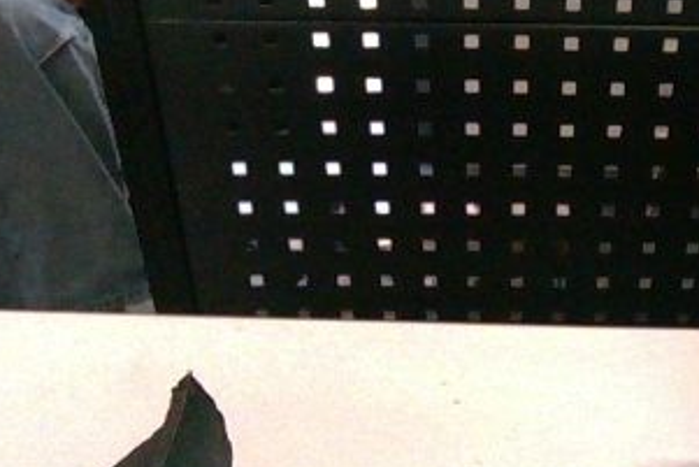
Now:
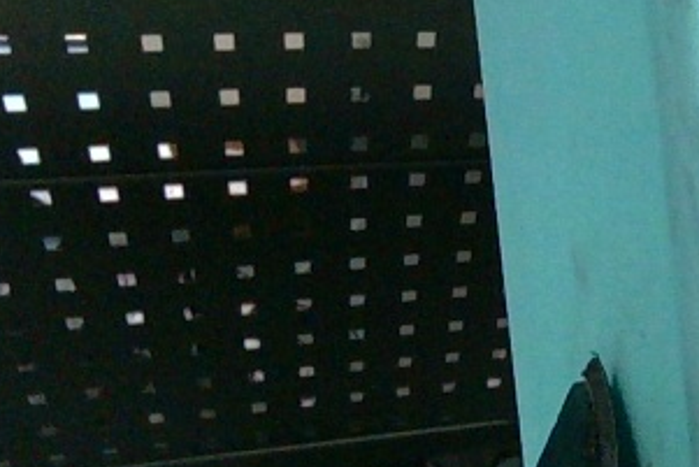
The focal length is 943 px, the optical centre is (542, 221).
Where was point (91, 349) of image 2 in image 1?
[528, 152]
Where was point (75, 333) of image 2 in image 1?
[519, 134]
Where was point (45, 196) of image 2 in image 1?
out of view
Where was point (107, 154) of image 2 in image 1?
out of view
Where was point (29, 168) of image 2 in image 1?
out of view
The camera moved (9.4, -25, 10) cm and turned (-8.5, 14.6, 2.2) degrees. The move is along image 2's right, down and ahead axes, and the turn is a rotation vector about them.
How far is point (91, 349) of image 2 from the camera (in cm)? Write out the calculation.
Same point in image 1: (528, 152)
Lens distortion: small
Corrected for the turn = (528, 152) rotated by (8.5, -14.6, -2.2) degrees = (272, 8)
Parallax in y = 8 - 349 = -341 px
Pixels from centre = 8 - 221 = -213 px
Depth = (focal length * move down - pixels from centre * move ahead) / parallax = (943 * (-25) - (-213) * 10) / (-341) = (-23575 - (-2130)) / (-341) = -21445 / (-341) = 62.9 cm
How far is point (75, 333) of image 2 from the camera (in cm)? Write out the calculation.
Same point in image 1: (519, 134)
Lens distortion: small
Corrected for the turn = (519, 134) rotated by (8.5, -14.6, -2.2) degrees = (261, -12)
Parallax in y = -12 - 333 = -345 px
Pixels from centre = -12 - 221 = -233 px
Depth = (focal length * move down - pixels from centre * move ahead) / parallax = (943 * (-25) - (-233) * 10) / (-345) = (-23575 - (-2330)) / (-345) = -21245 / (-345) = 61.6 cm
